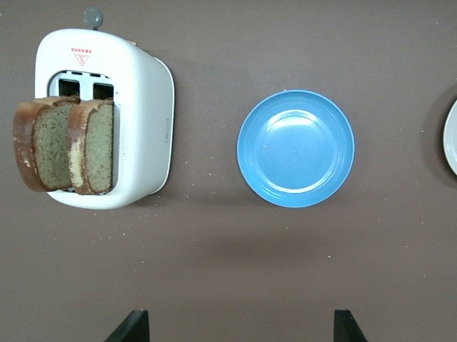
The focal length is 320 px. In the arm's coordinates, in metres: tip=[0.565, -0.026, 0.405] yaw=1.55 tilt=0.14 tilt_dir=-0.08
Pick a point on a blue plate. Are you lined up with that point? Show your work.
Blue plate: pixel (296, 146)
Spot straight below the gripper: (258, 181)
Gap right in the picture ≈ 0.068 m
Gap up in the picture ≈ 0.059 m
Picture right, in the arm's axes = (cos(yaw), sin(yaw)) = (cos(1.55), sin(1.55)) = (0.021, 1.000)
Picture up, in the arm's axes = (-sin(yaw), cos(yaw)) = (-1.000, 0.021)
Move = gap right × picture right + gap up × picture up = 0.068 × (0.021, 1.000) + 0.059 × (-1.000, 0.021) = (-0.058, 0.069) m
Target = tip + move = (0.565, -0.026) + (-0.058, 0.069) = (0.507, 0.043) m
Distance to move = √((-0.058)² + 0.069²) = 0.090 m
Lined up (within 0.02 m)? 0.090 ≥ 0.02, so no
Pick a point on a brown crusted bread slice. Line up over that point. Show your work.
Brown crusted bread slice: pixel (40, 117)
Spot straight below the gripper: (258, 181)
Gap right in the picture ≈ -0.220 m
Gap up in the picture ≈ 0.109 m
Picture right, in the arm's axes = (cos(yaw), sin(yaw)) = (cos(1.55), sin(1.55)) = (0.021, 1.000)
Picture up, in the arm's axes = (-sin(yaw), cos(yaw)) = (-1.000, 0.021)
Move = gap right × picture right + gap up × picture up = -0.220 × (0.021, 1.000) + 0.109 × (-1.000, 0.021) = (-0.114, -0.218) m
Target = tip + move = (0.565, -0.026) + (-0.114, -0.218) = (0.451, -0.244) m
Distance to move = √((-0.114)² + (-0.218)²) = 0.246 m
Lined up to begin with (within 0.02 m)? 0.246 ≥ 0.02, so no
